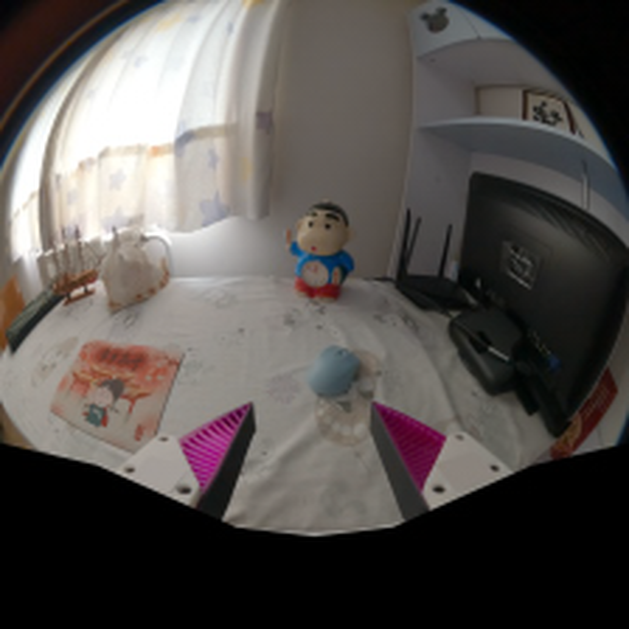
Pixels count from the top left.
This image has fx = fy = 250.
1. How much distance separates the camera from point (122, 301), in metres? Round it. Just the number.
0.44
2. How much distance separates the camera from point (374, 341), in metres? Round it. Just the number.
0.46
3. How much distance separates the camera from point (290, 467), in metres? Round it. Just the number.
0.24
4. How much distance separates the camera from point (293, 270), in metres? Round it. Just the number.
0.88
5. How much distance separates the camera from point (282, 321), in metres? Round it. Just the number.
0.49
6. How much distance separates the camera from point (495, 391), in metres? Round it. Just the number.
0.34
